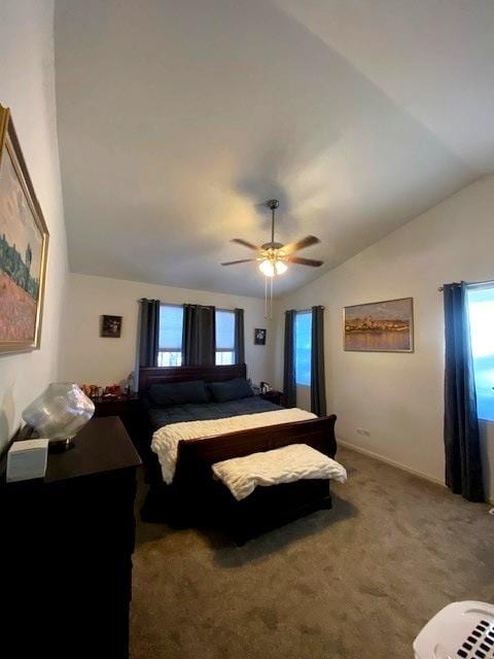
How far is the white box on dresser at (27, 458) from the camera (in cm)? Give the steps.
Edges: (27, 439), (27, 480)
True span ≈ 13.2 cm
Span in the image = 480 − 439 = 41 px
Focal length ≈ 280 px
Distance from the camera = focal length × true span / span in the image = 280 × 13.2 / 41 = 90.1 cm
